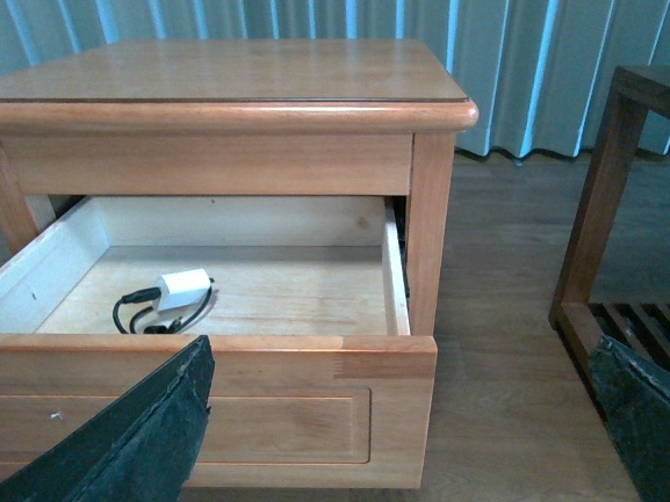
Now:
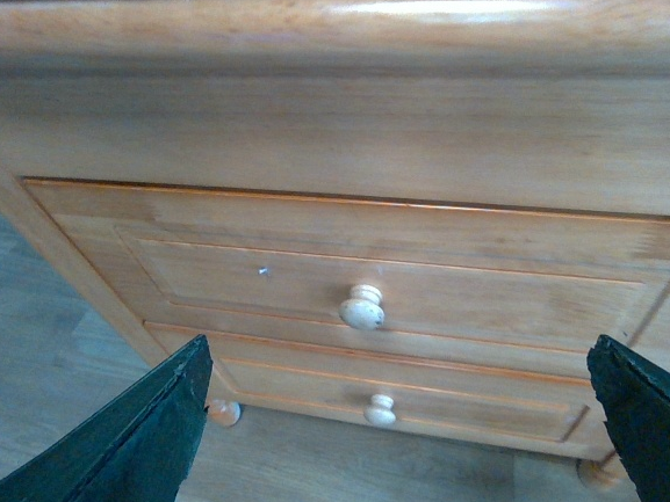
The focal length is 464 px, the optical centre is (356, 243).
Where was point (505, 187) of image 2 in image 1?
[279, 184]
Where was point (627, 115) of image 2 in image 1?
[314, 149]
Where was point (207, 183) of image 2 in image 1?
[141, 191]
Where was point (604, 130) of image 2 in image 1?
[308, 155]
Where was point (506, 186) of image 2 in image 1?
[280, 183]
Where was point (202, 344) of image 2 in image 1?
on the gripper
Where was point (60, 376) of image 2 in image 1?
out of view
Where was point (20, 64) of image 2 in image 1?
[65, 126]
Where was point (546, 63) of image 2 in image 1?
[277, 127]
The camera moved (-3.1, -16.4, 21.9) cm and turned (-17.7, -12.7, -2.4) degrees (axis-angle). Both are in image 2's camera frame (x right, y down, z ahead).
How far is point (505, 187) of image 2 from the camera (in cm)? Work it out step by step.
Match in image 1: (279, 184)
Lens distortion: small
With the camera's turn undone = (279, 184) rotated by (17.7, 12.7, 2.4) degrees = (387, 27)
Disparity in y = 27 - 187 = -160 px
Pixels from centre = 27 - 243 = -216 px
Depth = (focal length · move down - pixels from centre · move ahead) / disparity = (464 · (-16.4) - (-216) · 21.9) / (-160) = (-7609.6 - (-4730.4)) / (-160) = -2879.2 / (-160) = 18.0 cm
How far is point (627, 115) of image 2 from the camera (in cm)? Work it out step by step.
Match in image 1: (314, 149)
Lens distortion: small
With the camera's turn undone = (314, 149) rotated by (17.7, 12.7, 2.4) degrees = (427, -17)
Disparity in x = 427 - 627 = -200 px
Pixels from centre = 427 - 356 = 71 px
Depth = (focal length · move right - pixels from centre · move ahead) / disparity = (464 · (-3.1) - 71 · 21.9) / (-200) = (-1438.4 - 1554.9) / (-200) = -2993.3 / (-200) = 15.0 cm
